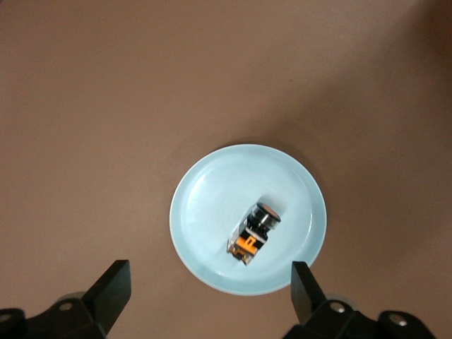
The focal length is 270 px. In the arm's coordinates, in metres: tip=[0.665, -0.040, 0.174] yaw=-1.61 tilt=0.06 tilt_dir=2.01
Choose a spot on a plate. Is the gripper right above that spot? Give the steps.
Plate: pixel (212, 212)
Going straight down, the gripper lands at: (226, 208)
Offset right in the image ≈ -0.018 m
Offset up in the image ≈ -0.006 m
Image right, in the arm's axes = (cos(yaw), sin(yaw)) = (cos(-1.61), sin(-1.61)) = (-0.039, -0.999)
Image up, in the arm's axes = (-sin(yaw), cos(yaw)) = (0.999, -0.039)
Move = offset right · image right + offset up · image up = -0.018 · (-0.039, -0.999) + (-0.006) · (0.999, -0.039) = (-0.005, 0.018) m
Goal = tip + move = (0.665, -0.040) + (-0.005, 0.018) = (0.660, -0.022) m
Distance to move = √((-0.005)² + 0.018²) = 0.019 m
Lined up (within 0.02 m)? 0.019 < 0.02, so yes
